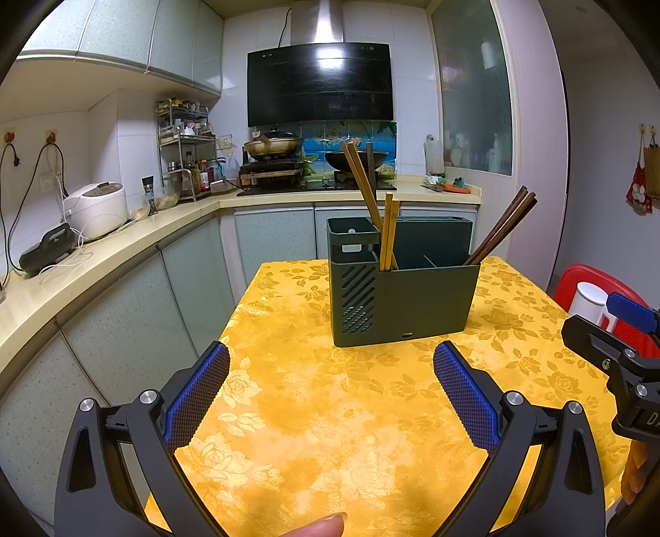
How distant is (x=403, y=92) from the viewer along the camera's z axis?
4.073 ft

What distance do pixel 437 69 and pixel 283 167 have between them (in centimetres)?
121.5

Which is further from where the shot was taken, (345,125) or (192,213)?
(345,125)

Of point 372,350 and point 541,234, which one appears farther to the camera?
point 541,234

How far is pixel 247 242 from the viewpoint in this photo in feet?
3.70

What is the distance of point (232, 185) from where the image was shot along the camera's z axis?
51.19 inches

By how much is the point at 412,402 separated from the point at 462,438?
7.6cm

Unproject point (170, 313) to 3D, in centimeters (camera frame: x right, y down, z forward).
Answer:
(-52.4, 12.8, 71.3)

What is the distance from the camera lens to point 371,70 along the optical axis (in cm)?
109.2

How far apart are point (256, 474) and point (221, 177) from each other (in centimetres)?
153.6

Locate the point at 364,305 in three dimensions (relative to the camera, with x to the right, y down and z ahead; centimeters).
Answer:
(4.5, 3.9, 32.1)

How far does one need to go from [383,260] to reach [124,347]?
66.0 cm

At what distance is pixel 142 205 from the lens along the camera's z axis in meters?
0.94

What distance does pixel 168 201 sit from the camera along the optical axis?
103.4 cm

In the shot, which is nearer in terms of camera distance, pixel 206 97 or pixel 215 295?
pixel 215 295

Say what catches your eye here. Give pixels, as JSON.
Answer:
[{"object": "white rice cooker", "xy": [97, 209]}]

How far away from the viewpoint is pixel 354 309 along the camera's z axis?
320 mm

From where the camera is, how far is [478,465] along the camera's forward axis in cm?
16.2
